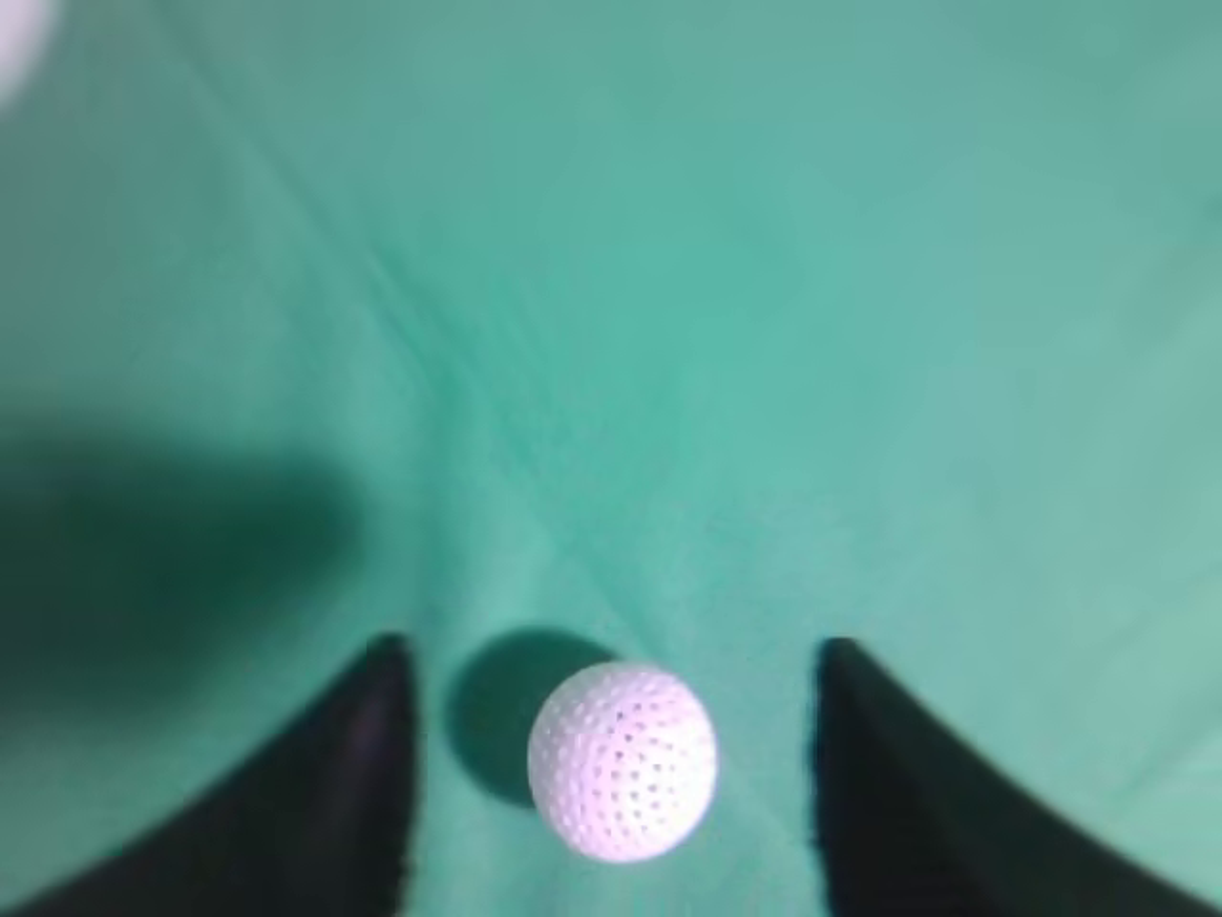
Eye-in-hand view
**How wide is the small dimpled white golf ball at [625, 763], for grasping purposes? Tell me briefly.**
Close to 44 mm.

